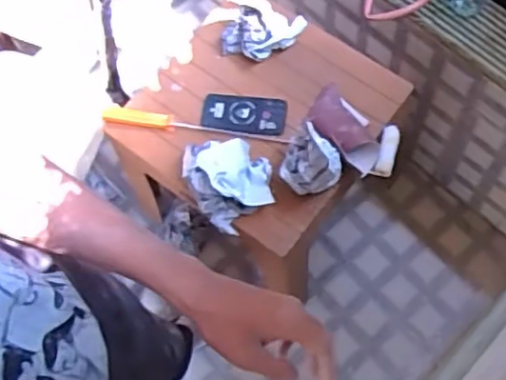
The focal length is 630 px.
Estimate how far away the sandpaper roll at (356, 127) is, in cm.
122.6
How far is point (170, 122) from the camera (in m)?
1.214
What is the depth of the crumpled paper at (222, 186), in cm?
114.7
